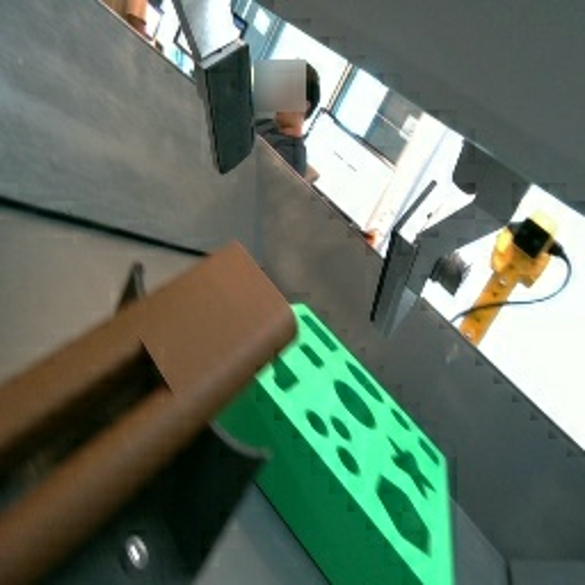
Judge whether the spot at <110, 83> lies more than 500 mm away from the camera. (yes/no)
No

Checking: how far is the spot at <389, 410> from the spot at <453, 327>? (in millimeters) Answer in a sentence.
From the spot at <389, 410> to the spot at <453, 327> it is 193 mm.

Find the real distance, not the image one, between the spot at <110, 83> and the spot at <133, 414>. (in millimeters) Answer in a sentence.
The direct distance between the spot at <110, 83> and the spot at <133, 414> works out to 368 mm.

